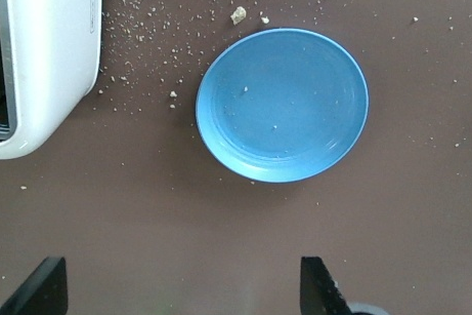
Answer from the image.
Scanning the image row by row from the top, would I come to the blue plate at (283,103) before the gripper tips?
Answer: yes
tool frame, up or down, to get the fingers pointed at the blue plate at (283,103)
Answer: up
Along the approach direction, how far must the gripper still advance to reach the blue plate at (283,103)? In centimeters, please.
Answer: 31.6 centimeters
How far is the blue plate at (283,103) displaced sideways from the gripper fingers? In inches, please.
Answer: 3.8 inches to the right
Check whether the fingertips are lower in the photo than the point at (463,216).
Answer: yes
